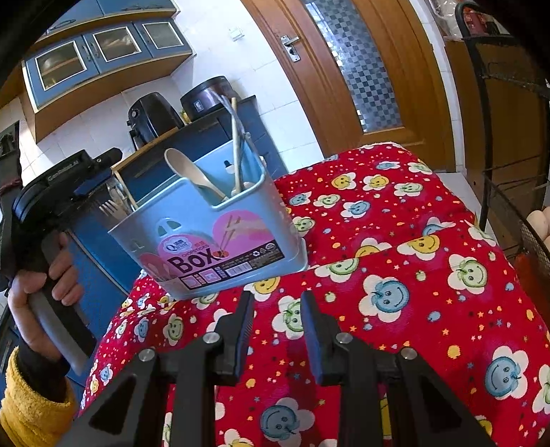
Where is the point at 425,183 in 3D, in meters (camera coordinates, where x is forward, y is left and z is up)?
(0.223, -0.187, 0.054)

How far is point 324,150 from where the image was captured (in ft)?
4.306

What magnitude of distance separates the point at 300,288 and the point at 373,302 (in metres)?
0.064

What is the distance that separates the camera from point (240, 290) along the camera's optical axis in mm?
213

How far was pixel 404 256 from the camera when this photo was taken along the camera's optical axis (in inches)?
6.03

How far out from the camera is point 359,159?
1.124 feet

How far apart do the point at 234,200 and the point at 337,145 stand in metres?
1.255

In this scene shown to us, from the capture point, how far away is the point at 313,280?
0.181 metres

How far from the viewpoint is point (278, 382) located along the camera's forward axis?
12.8 cm

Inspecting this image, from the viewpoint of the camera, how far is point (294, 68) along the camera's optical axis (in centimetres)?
102.3

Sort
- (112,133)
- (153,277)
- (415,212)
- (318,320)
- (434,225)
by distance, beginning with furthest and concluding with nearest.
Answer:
(112,133) > (153,277) > (415,212) > (434,225) > (318,320)

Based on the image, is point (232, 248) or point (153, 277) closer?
point (232, 248)

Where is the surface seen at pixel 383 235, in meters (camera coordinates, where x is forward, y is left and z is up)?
(0.200, -0.109, -0.010)

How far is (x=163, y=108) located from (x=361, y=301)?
1.184m

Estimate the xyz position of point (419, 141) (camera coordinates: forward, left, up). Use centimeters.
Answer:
(102.1, -84.9, 50.8)

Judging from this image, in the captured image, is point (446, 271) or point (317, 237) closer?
point (446, 271)

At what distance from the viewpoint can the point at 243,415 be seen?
0.113 m

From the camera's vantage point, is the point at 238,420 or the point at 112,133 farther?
the point at 112,133

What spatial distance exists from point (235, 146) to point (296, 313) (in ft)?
0.530

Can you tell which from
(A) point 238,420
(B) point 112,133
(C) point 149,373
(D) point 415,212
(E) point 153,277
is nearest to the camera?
(C) point 149,373

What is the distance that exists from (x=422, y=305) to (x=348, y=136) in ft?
4.168

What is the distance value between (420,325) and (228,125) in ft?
3.851

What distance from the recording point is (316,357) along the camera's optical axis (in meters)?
0.071
